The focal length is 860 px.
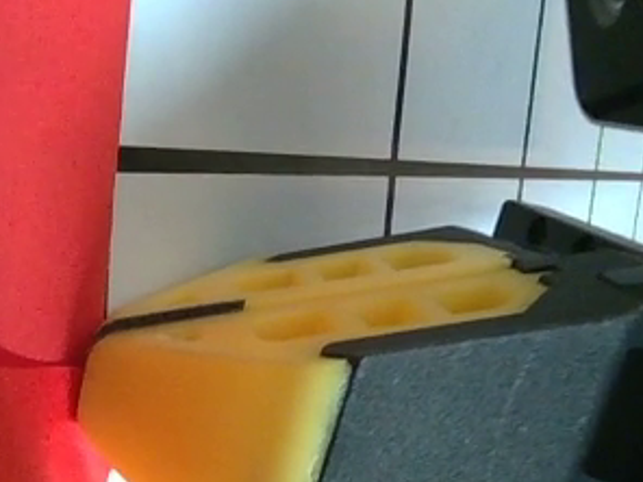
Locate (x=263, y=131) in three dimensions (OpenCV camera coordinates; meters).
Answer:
(-0.011, -0.020, 0.161)

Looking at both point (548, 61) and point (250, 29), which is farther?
point (548, 61)

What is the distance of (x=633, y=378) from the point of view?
11.8 centimetres

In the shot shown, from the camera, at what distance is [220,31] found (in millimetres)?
146

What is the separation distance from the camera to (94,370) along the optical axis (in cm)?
11.9

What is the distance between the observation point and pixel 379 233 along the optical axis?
0.689 ft

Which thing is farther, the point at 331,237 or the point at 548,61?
the point at 548,61

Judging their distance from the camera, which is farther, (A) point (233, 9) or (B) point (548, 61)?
(B) point (548, 61)

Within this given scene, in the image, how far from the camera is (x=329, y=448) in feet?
0.343

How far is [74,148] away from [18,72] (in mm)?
14

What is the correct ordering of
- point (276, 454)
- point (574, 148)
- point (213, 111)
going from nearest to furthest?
1. point (276, 454)
2. point (213, 111)
3. point (574, 148)

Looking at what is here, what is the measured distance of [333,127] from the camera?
0.183 metres

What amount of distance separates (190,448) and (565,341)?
0.048m

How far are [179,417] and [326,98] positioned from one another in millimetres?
89

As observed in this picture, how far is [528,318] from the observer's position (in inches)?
4.42

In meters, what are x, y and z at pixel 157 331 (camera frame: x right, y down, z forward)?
(-0.023, 0.013, 0.119)

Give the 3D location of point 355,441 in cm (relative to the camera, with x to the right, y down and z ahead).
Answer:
(0.4, 2.4, 10.4)

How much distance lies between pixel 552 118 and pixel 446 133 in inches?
3.76

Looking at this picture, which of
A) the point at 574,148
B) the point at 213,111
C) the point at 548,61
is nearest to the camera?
the point at 213,111

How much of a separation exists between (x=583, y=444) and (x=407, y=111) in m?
0.117

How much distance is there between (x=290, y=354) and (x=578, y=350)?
0.114 ft

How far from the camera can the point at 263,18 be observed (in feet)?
0.515

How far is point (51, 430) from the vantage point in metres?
0.120
